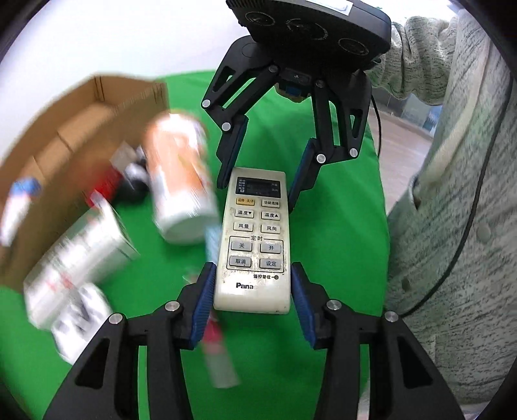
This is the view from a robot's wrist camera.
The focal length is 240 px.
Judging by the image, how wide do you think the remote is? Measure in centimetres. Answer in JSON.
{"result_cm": 3.5}
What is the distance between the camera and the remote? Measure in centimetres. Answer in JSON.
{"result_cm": 12.3}
